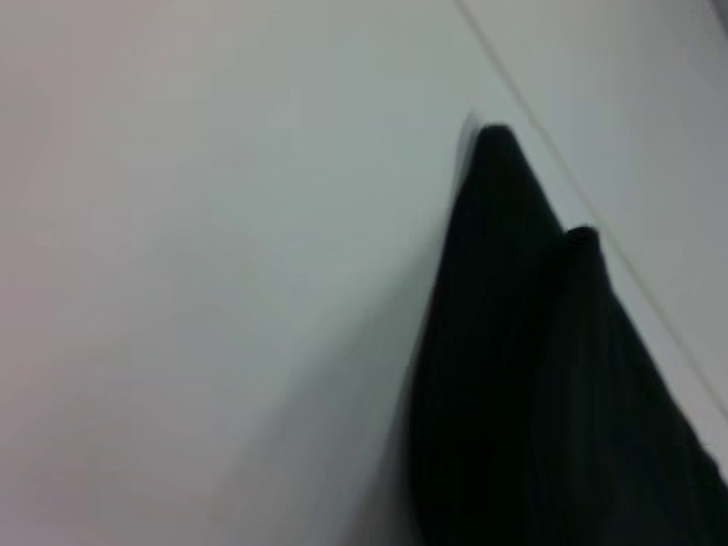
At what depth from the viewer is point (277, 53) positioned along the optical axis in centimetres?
22.7

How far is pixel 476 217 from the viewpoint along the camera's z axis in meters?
0.290

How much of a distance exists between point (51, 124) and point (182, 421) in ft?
0.232

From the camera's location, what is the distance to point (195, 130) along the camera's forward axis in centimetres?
19.5

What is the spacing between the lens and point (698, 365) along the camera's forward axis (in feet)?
1.462

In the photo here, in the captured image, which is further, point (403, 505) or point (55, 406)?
point (403, 505)

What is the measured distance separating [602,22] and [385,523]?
0.372 meters

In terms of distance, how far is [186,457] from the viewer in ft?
0.555

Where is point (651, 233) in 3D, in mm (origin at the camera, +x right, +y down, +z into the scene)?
(167, -23, 442)

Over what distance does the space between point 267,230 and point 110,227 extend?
4.8 centimetres

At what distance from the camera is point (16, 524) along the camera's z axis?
0.458 feet

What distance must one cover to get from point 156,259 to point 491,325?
142 millimetres

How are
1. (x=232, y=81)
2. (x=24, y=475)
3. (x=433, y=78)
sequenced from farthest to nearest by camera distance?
(x=433, y=78) > (x=232, y=81) > (x=24, y=475)

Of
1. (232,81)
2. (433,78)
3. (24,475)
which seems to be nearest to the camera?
(24,475)

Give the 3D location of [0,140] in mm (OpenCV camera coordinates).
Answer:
(-73, -27, 154)

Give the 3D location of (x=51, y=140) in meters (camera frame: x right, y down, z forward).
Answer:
(-0.067, -0.028, 0.163)

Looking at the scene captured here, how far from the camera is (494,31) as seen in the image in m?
0.342

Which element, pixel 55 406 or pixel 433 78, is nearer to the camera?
pixel 55 406

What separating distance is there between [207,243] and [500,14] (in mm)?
222

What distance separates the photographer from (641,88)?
1.659 ft

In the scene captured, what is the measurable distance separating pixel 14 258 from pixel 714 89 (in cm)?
68.3

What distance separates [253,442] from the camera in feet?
0.606

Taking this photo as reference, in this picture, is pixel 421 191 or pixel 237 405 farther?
pixel 421 191
